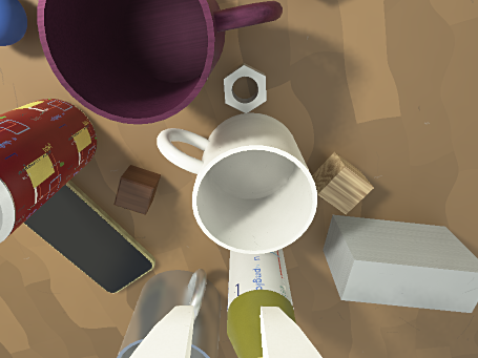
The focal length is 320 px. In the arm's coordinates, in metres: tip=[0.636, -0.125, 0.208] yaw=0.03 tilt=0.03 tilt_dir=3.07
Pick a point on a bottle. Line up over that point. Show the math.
Bottle: at (252, 293)
Spot straight below the gripper: (234, 152)
Error right in the image ≈ 0.016 m
Error up in the image ≈ -0.079 m
Image right, in the arm's axes = (cos(yaw), sin(yaw)) = (cos(0.03), sin(0.03)) = (1.000, 0.030)
Image up, in the arm's axes = (-sin(yaw), cos(yaw)) = (-0.030, 1.000)
Move = error right × image right + error up × image up = 0.016 × (1.000, 0.030) + (-0.079) × (-0.030, 1.000) = (0.018, -0.079) m
Goal = tip + move = (0.636, -0.125) + (0.018, -0.079) = (0.654, -0.204) m
Length of the move = √(0.018² + (-0.079)²) = 0.081 m
Lined up before moving (within 0.02 m)? 0.081 ≥ 0.02, so no
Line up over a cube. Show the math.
Cube: at (137, 189)
Spot straight below the gripper: (234, 152)
Error right in the image ≈ -0.082 m
Error up in the image ≈ -0.027 m
Image right, in the arm's axes = (cos(yaw), sin(yaw)) = (cos(0.03), sin(0.03)) = (1.000, 0.030)
Image up, in the arm's axes = (-sin(yaw), cos(yaw)) = (-0.030, 1.000)
Move = error right × image right + error up × image up = -0.082 × (1.000, 0.030) + (-0.027) × (-0.030, 1.000) = (-0.081, -0.029) m
Goal = tip + move = (0.636, -0.125) + (-0.081, -0.029) = (0.555, -0.154) m
Length of the move = √((-0.081)² + (-0.029)²) = 0.086 m
Lined up before moving (within 0.02 m)? 0.086 ≥ 0.02, so no
